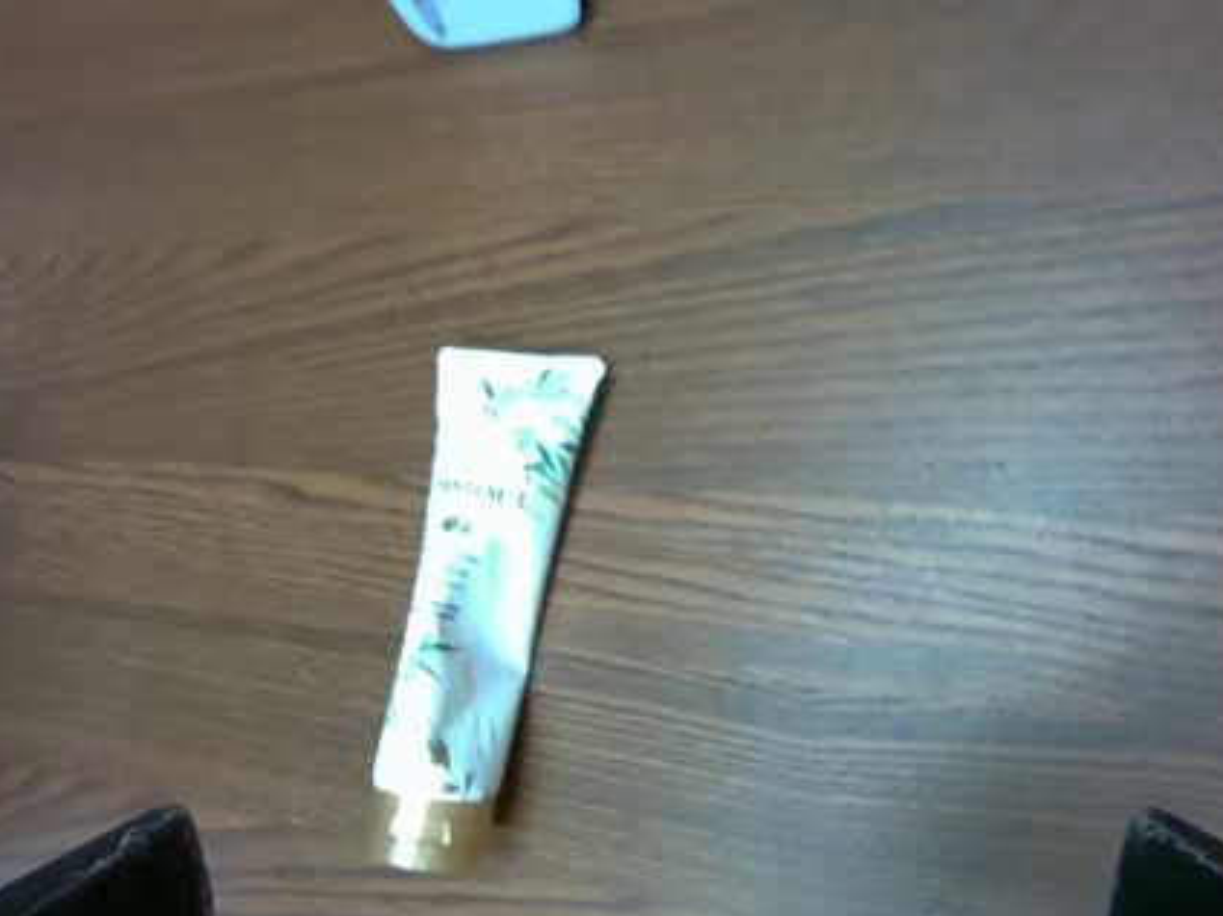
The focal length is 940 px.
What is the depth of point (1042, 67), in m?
0.362
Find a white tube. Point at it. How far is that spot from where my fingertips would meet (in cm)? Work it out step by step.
Where the fingertips would meet: pixel (651, 859), depth ~ 9.5 cm
White tube: pixel (510, 394), depth ~ 39.5 cm
Forward = object depth - fingertip depth = 39.5 - 9.5 = 30.0 cm
Right of the fingertips ~ -6.0 cm
Down from the fingertips ~ -8.6 cm
Straight-line distance = sqrt(forward**2 + right**2 + down**2) = sqrt(30.0**2 + (-6.0)**2 + (-8.6)**2) = 31.8 cm
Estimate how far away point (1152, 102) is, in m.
0.347
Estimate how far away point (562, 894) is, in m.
0.383
